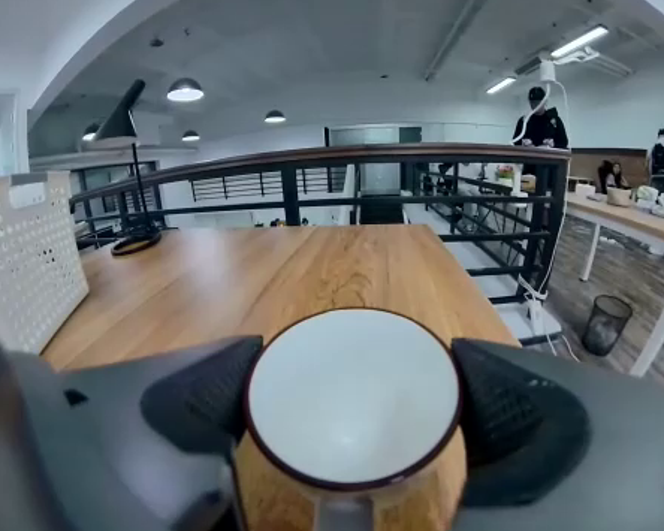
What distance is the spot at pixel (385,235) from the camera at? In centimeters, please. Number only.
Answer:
49.7
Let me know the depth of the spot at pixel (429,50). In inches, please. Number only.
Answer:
119.8
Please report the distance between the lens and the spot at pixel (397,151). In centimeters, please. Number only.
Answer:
80.6
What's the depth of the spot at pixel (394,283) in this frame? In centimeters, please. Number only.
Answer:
30.7
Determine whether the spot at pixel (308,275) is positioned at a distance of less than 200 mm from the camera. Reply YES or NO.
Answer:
NO
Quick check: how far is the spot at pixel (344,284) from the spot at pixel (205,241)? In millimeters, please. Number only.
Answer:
436
